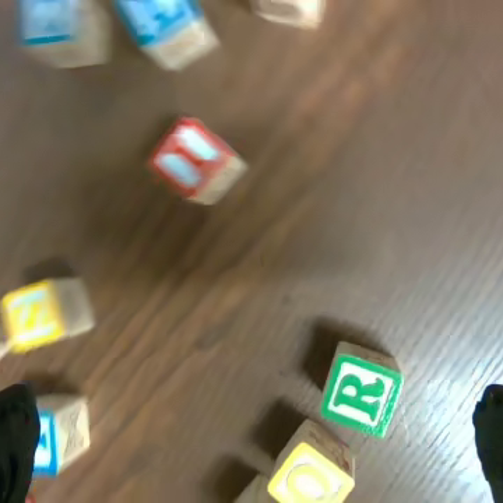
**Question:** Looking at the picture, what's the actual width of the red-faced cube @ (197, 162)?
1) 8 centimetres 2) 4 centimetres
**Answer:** 2

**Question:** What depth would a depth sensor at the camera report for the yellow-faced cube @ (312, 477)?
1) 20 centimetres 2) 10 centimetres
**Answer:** 1

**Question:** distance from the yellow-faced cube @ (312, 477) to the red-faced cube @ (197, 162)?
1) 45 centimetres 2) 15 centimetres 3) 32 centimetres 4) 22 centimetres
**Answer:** 2

